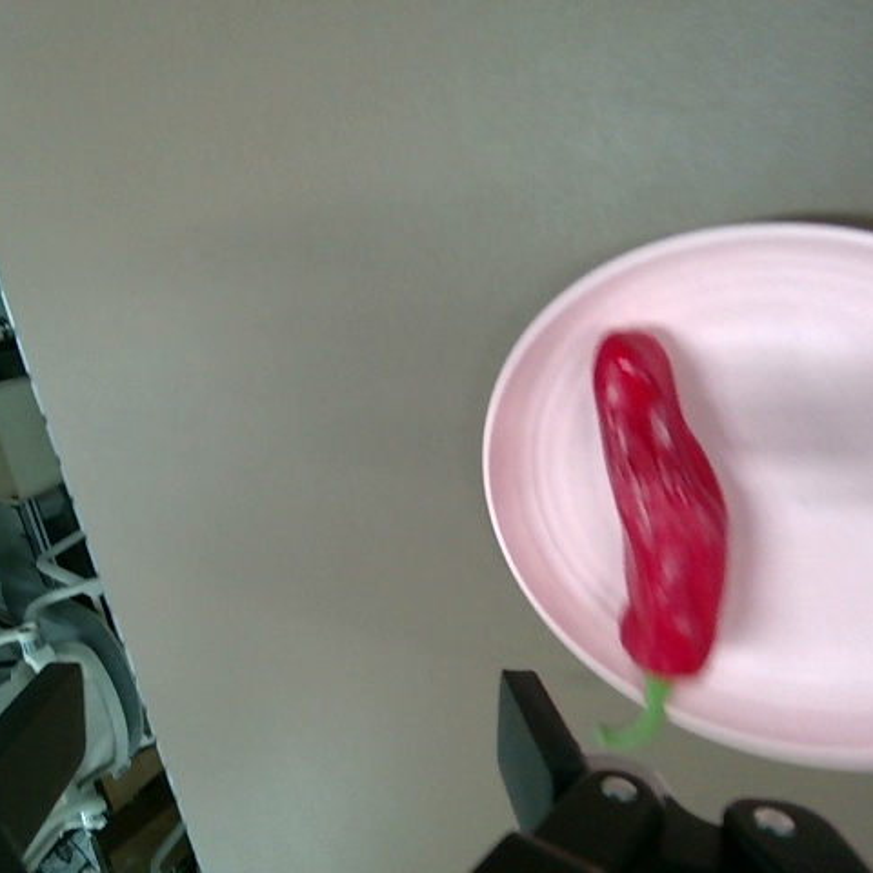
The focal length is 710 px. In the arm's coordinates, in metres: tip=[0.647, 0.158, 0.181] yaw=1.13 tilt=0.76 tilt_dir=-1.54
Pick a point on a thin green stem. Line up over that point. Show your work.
Thin green stem: at (655, 692)
Where the gripper would land: (590, 458)
Offset right in the image ≈ 0.045 m
Offset up in the image ≈ -0.085 m
Image right, in the arm's axes = (cos(yaw), sin(yaw)) = (cos(1.13), sin(1.13)) = (0.427, 0.904)
Image up, in the arm's axes = (-sin(yaw), cos(yaw)) = (-0.904, 0.427)
Move = offset right × image right + offset up × image up = 0.045 × (0.427, 0.904) + (-0.085) × (-0.904, 0.427) = (0.096, 0.004) m
Target = tip + move = (0.647, 0.158) + (0.096, 0.004) = (0.743, 0.162) m
Distance to move = √(0.096² + 0.004²) = 0.096 m
Lined up to begin with (within 0.02 m)? 0.096 ≥ 0.02, so no
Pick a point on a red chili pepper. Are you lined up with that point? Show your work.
Red chili pepper: at (668, 495)
Where the gripper would land: (590, 458)
Offset right in the image ≈ 0.038 m
Offset up in the image ≈ 0.006 m (as if seen from straight overhead; perspective puts the point's pixel below the landing spot)
Image right, in the arm's axes = (cos(yaw), sin(yaw)) = (cos(1.13), sin(1.13)) = (0.427, 0.904)
Image up, in the arm's axes = (-sin(yaw), cos(yaw)) = (-0.904, 0.427)
Move = offset right × image right + offset up × image up = 0.038 × (0.427, 0.904) + 0.006 × (-0.904, 0.427) = (0.011, 0.037) m
Target = tip + move = (0.647, 0.158) + (0.011, 0.037) = (0.658, 0.195) m
Distance to move = √(0.011² + 0.037²) = 0.039 m
Lined up (within 0.02 m)? 0.039 ≥ 0.02, so no
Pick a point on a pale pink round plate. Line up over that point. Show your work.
Pale pink round plate: at (781, 319)
Where the gripper would land: (590, 458)
Offset right in the image ≈ 0.056 m
Offset up in the image ≈ 0.066 m
Image right, in the arm's axes = (cos(yaw), sin(yaw)) = (cos(1.13), sin(1.13)) = (0.427, 0.904)
Image up, in the arm's axes = (-sin(yaw), cos(yaw)) = (-0.904, 0.427)
Move = offset right × image right + offset up × image up = 0.056 × (0.427, 0.904) + 0.066 × (-0.904, 0.427) = (-0.036, 0.079) m
Target = tip + move = (0.647, 0.158) + (-0.036, 0.079) = (0.611, 0.237) m
Distance to move = √((-0.036)² + 0.079²) = 0.087 m
Lined up to begin with (within 0.02 m)? 0.087 ≥ 0.02, so no
